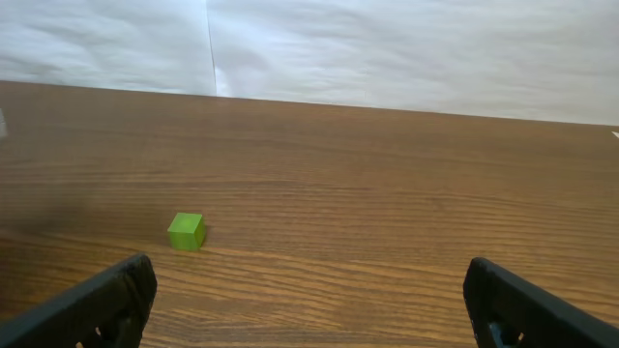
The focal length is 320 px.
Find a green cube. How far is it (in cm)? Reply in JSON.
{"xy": [186, 230], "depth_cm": 31.2}
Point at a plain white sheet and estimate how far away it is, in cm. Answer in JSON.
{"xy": [121, 44], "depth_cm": 60.6}
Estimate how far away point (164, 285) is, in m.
0.285
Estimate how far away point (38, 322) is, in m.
0.064
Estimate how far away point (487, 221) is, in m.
0.379
